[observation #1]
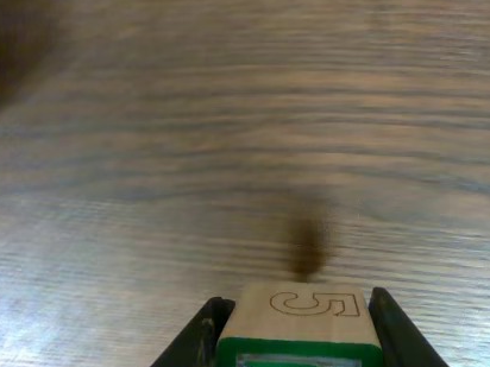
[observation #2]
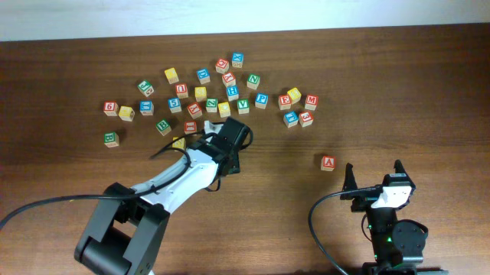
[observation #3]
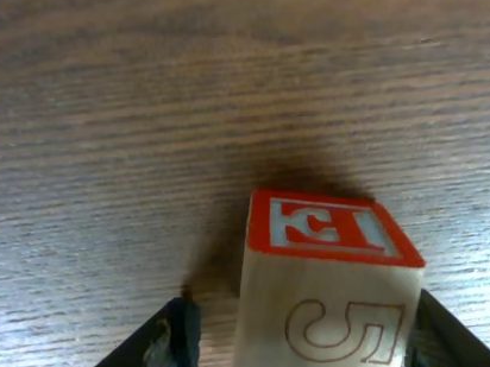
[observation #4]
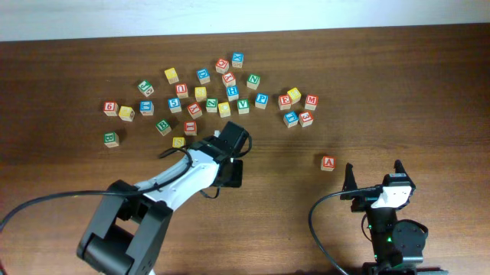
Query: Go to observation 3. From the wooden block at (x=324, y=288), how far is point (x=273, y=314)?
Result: Around 10 mm.
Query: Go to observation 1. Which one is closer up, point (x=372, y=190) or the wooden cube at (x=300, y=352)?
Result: The wooden cube at (x=300, y=352) is closest.
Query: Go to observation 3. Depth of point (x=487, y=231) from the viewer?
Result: Looks like 89 mm.
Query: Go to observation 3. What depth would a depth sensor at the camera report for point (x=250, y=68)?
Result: The depth is 82 mm.
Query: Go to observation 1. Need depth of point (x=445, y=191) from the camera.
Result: The depth is 107 mm.
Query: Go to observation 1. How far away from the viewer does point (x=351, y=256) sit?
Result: About 113 mm from the camera.
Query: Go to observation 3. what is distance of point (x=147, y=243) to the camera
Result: I'd say 96 mm.
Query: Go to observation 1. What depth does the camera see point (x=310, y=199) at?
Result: Depth: 114 mm.
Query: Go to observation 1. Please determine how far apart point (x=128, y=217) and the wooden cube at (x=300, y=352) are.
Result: Around 73 mm, point to point.
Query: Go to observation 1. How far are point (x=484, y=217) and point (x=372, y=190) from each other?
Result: Just about 34 mm.
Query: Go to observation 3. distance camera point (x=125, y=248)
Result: Roughly 96 mm from the viewpoint.
